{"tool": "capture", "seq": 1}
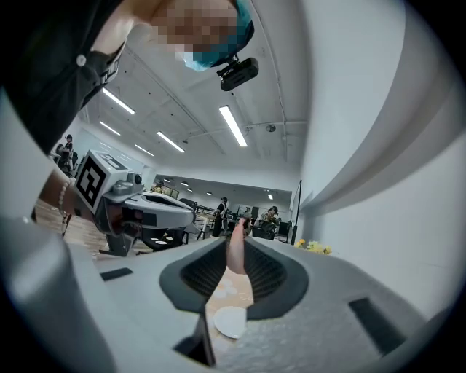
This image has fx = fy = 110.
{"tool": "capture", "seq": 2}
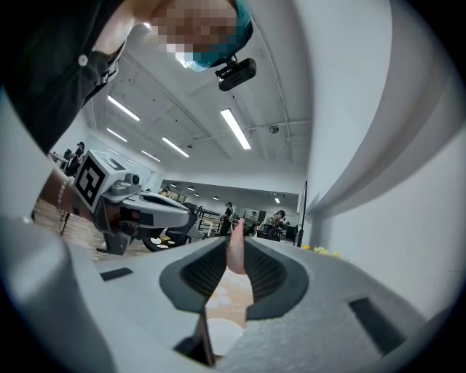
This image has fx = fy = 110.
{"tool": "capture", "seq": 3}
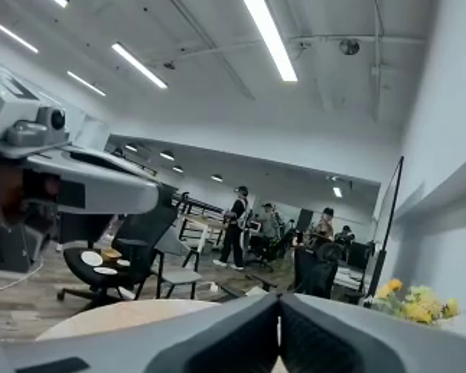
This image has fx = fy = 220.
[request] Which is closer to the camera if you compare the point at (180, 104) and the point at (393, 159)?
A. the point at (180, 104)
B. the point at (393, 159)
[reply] B
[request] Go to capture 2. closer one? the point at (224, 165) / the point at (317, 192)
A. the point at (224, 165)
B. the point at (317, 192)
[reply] B
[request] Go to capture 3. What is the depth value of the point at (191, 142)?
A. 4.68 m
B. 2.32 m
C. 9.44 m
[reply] A
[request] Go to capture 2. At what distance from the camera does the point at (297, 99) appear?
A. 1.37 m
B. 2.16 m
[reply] A
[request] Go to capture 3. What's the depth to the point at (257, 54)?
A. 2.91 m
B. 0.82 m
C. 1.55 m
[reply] A
